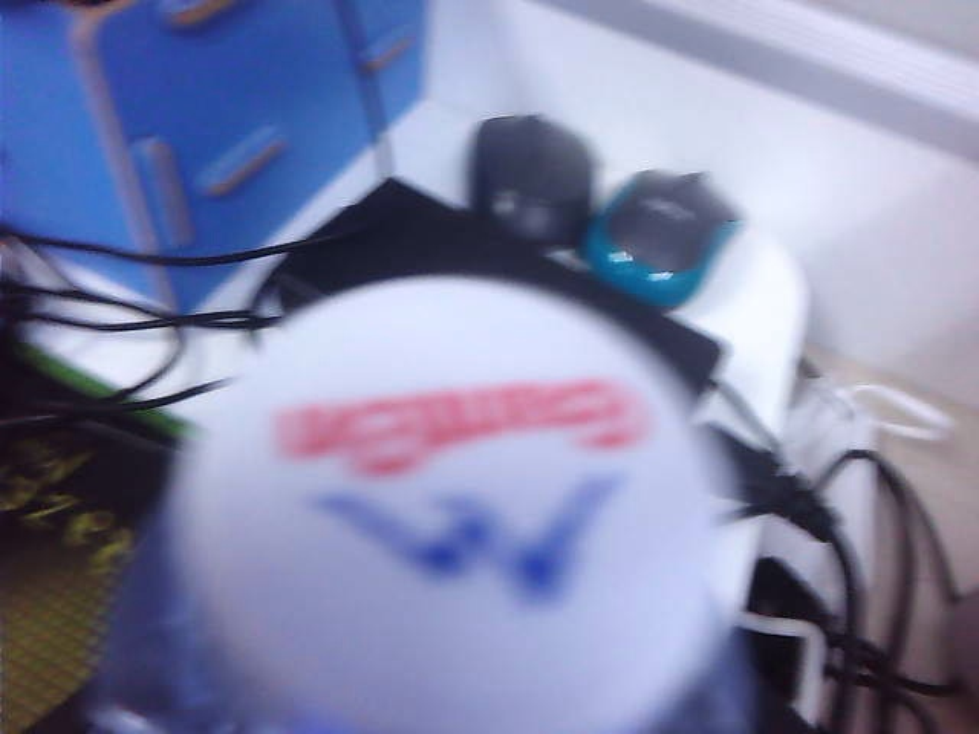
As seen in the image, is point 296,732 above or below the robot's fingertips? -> below
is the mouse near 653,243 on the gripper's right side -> yes
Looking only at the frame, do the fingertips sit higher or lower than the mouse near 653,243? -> lower
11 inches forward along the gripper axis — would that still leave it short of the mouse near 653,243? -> no
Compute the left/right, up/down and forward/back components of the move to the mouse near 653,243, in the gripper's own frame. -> right by 2.8 inches, then down by 1.1 inches, then forward by 8.5 inches
